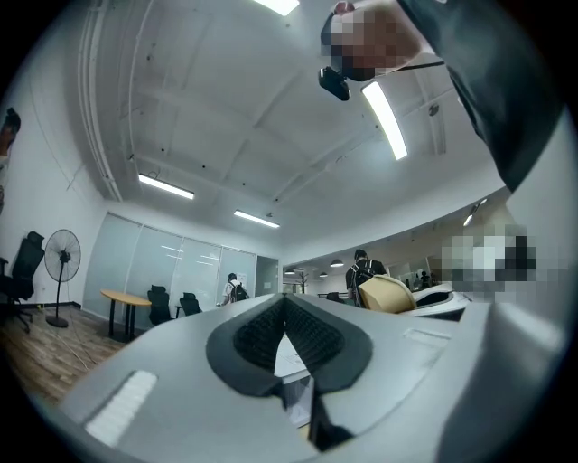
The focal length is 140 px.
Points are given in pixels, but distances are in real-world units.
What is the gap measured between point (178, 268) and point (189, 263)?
1.020 feet

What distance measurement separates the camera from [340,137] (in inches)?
93.04

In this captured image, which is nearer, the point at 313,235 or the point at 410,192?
the point at 410,192

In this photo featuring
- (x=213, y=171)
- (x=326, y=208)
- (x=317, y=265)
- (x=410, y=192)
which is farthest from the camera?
(x=317, y=265)

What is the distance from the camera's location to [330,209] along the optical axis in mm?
4156

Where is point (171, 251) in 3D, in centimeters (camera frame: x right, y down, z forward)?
(-306.0, 57.1, 289.1)

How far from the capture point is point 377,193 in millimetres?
3135

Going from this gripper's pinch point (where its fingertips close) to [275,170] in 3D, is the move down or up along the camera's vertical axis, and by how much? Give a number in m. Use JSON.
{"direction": "up", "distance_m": 1.517}

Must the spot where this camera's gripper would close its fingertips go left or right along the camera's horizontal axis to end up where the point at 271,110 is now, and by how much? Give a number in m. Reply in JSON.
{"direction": "left", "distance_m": 0.307}

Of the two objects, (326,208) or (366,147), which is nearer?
(366,147)

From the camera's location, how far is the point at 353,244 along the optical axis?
331.1 centimetres

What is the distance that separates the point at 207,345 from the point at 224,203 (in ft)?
15.00

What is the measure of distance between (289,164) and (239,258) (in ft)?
10.32

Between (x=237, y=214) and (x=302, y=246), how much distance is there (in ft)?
8.14

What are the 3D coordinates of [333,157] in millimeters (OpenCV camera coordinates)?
(1045, -1668, 2842)

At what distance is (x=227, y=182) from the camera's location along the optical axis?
3.34 meters

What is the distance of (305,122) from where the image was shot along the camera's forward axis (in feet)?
7.04

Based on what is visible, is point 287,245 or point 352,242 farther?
point 287,245

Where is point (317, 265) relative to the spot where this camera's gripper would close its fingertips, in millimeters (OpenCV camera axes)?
(1426, 1695, 6404)

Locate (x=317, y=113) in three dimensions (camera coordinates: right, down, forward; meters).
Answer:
(0.522, -2.093, 1.976)

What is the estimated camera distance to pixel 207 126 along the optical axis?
2037 millimetres

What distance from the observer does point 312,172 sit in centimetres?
320.2

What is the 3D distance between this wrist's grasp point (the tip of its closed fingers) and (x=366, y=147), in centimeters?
350.3

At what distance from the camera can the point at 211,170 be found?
118.06 inches

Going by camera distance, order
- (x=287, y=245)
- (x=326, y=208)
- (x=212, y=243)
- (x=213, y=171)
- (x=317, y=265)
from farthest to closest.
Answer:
1. (x=317, y=265)
2. (x=287, y=245)
3. (x=326, y=208)
4. (x=212, y=243)
5. (x=213, y=171)

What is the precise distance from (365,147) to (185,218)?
5.00 meters

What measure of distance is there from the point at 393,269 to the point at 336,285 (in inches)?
156.86
